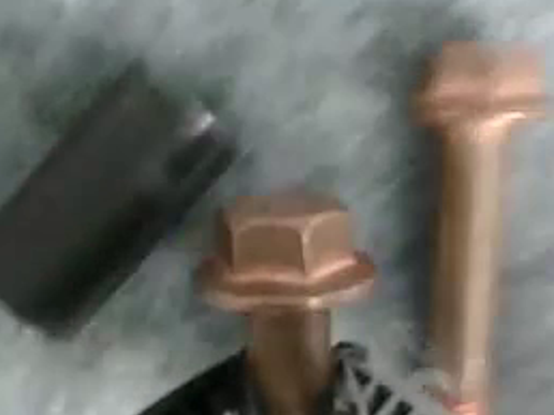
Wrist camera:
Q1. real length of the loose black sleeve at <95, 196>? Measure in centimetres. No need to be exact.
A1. 3 centimetres

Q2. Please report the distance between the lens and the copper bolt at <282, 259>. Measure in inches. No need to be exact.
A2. 5 inches

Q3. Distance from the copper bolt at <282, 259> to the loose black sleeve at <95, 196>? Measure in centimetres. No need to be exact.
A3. 2 centimetres

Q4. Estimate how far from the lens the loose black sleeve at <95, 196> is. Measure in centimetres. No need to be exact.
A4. 12 centimetres

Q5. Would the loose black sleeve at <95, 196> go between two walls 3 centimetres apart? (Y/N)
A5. Y

